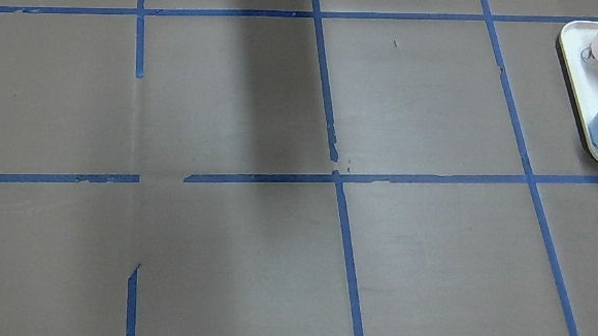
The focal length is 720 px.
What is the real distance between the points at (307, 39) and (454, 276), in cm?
34.1
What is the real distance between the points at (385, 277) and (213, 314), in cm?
19.8
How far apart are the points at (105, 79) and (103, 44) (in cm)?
5.5
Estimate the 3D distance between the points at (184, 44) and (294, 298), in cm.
34.8
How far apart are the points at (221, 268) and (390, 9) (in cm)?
43.2
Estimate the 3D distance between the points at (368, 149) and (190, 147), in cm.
21.9
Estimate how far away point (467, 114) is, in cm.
91.9
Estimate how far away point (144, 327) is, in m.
0.768
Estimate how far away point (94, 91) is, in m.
0.906
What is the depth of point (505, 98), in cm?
93.6
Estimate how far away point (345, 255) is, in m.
0.821
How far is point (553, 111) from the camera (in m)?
0.921
